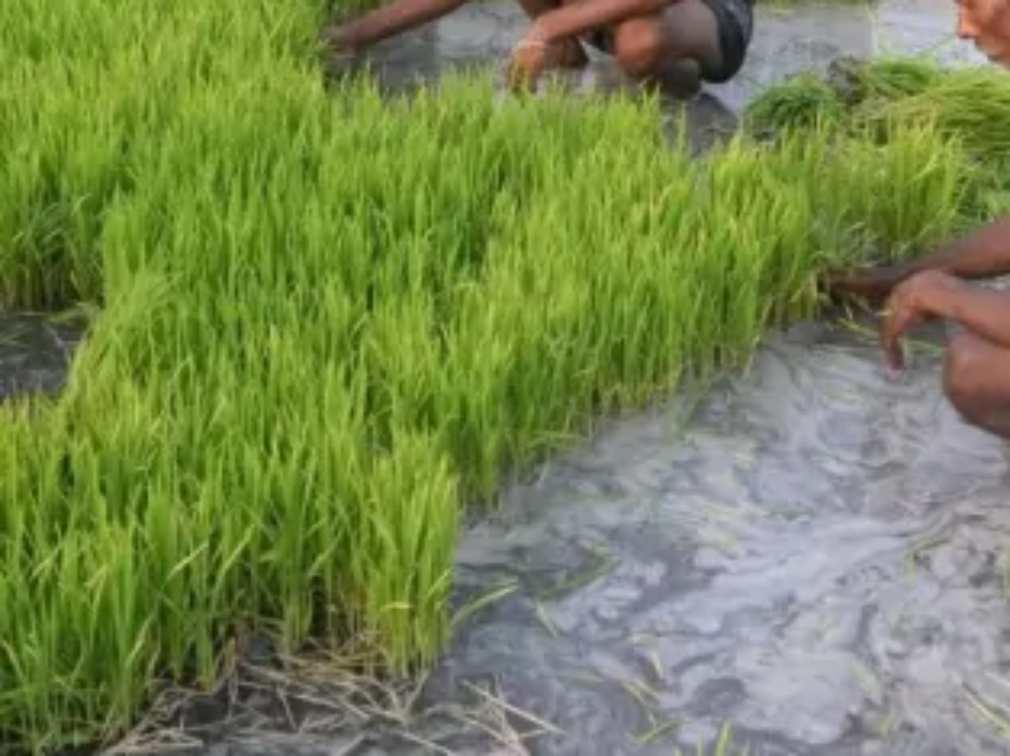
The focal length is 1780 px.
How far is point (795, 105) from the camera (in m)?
3.861
